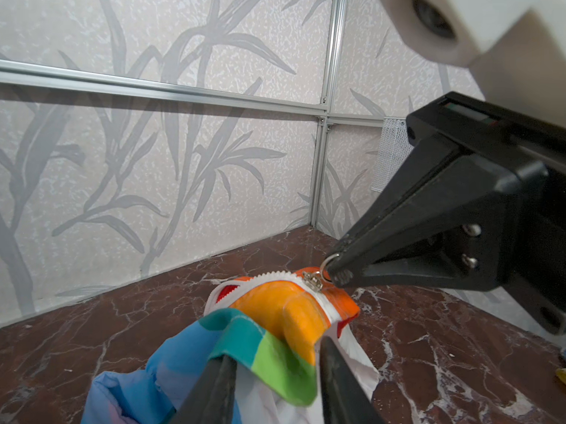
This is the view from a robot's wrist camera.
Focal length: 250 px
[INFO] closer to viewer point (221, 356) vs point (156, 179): point (221, 356)
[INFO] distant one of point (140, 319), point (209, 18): point (209, 18)
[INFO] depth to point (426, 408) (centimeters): 37.0
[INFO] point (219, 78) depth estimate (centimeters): 60.2
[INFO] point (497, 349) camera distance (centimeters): 48.2
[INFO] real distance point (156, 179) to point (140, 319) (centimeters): 28.0
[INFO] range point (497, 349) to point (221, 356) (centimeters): 61.4
